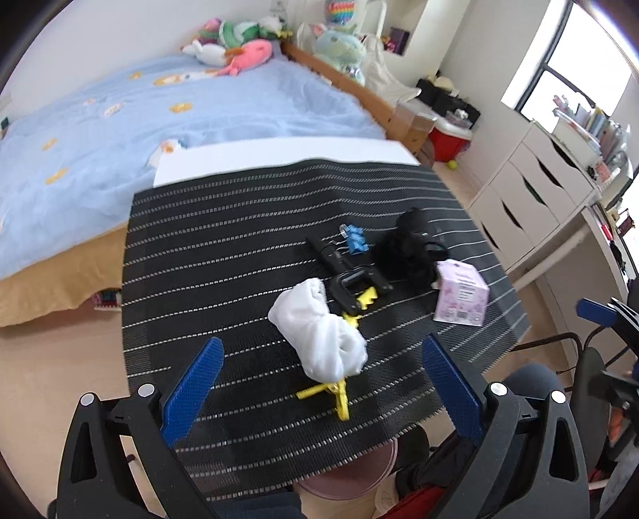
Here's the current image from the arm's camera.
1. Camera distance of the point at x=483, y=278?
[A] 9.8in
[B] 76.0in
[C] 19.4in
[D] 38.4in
[A] 9.8in
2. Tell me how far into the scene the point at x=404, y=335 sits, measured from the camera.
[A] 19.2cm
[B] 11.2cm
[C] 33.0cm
[A] 19.2cm
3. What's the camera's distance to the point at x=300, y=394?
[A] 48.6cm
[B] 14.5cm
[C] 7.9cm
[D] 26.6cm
[B] 14.5cm
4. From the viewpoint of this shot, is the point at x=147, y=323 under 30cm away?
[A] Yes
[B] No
[A] Yes
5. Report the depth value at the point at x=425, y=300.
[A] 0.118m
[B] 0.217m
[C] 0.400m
[B] 0.217m
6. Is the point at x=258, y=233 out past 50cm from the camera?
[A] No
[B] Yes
[A] No
